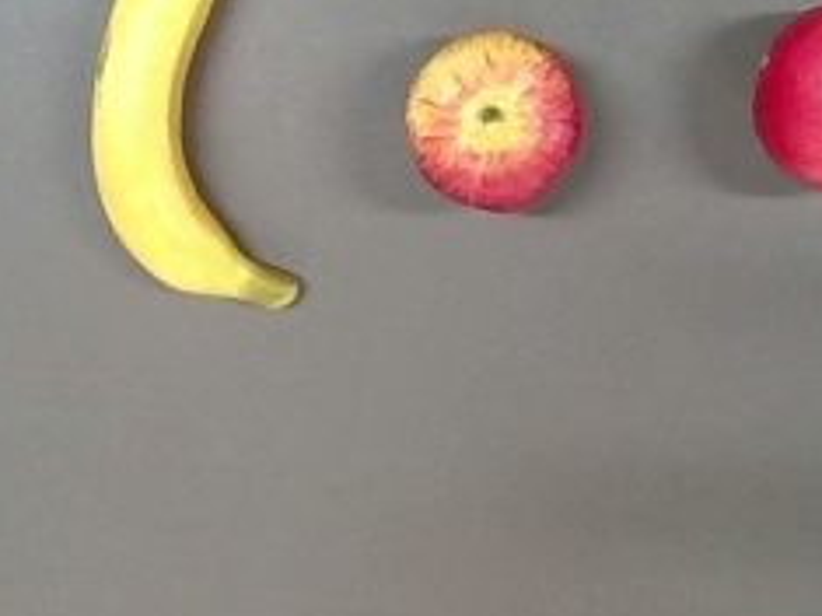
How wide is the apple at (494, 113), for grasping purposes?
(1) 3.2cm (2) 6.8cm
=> (2) 6.8cm
